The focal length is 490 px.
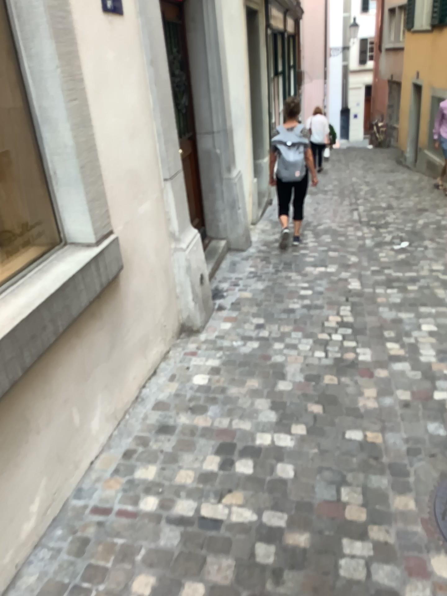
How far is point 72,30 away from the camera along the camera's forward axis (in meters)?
2.00

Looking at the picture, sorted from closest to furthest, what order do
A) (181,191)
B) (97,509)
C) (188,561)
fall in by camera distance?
(188,561) → (97,509) → (181,191)

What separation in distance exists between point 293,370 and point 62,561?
1.63 meters

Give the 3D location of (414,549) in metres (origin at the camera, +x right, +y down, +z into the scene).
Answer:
(0.69, 0.92, 1.74)

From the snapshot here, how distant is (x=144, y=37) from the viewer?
273 centimetres

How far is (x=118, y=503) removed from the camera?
196 centimetres

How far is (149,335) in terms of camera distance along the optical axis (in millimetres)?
2953

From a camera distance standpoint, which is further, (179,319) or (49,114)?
(179,319)

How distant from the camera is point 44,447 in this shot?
1.83 metres

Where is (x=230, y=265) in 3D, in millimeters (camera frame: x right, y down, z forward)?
(79, -259, 4832)

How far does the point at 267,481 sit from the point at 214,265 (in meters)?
3.01

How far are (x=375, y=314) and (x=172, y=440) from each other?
196cm

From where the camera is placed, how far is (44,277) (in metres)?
1.91

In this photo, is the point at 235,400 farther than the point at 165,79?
No

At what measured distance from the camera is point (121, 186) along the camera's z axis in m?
2.50

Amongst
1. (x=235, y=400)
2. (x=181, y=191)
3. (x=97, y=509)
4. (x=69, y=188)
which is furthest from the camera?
(x=181, y=191)

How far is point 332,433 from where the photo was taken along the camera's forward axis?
235 centimetres

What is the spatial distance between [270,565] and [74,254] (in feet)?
4.75

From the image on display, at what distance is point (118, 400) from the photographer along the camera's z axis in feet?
8.38

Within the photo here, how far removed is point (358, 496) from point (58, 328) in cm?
137

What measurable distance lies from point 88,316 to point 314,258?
3.20 metres

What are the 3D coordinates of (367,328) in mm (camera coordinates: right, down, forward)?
(1019, 258, 3408)
